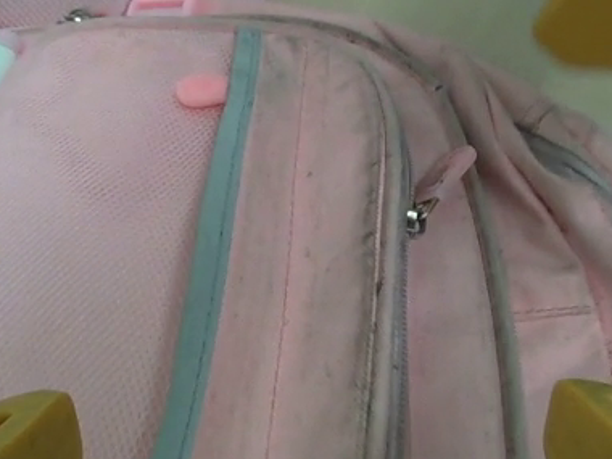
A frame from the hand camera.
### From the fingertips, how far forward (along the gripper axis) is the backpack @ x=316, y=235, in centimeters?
Around 8.8 cm forward.

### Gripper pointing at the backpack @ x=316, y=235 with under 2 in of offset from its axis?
Yes

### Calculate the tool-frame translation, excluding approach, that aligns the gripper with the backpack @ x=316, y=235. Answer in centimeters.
You'd move 0.1 cm right and 2.0 cm down.

